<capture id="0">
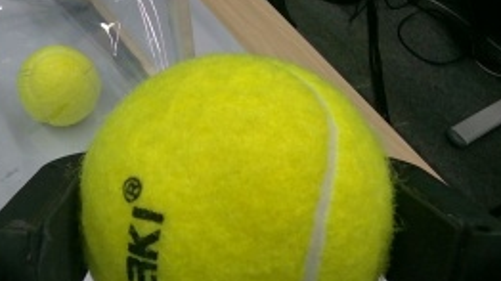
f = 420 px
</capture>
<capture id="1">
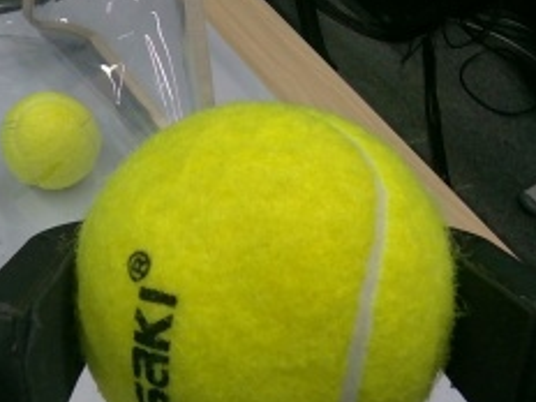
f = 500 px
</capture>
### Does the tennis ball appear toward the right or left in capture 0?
left

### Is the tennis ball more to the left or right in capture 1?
left

